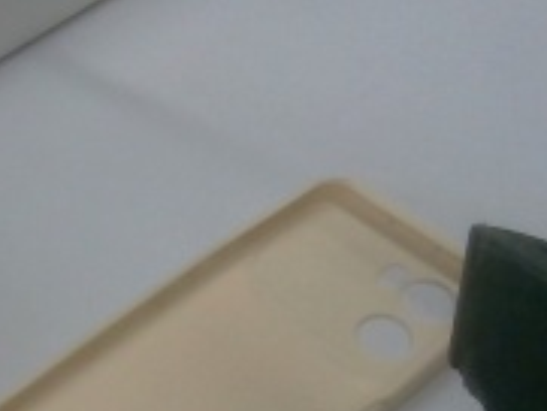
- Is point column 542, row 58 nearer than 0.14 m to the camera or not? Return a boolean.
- False
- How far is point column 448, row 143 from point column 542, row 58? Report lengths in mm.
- 71 mm
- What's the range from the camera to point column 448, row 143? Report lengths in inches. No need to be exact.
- 11 in
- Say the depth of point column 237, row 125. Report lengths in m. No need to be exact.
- 0.31 m
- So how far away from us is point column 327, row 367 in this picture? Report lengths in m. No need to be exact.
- 0.22 m
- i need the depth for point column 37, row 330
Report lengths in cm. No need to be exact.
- 23 cm
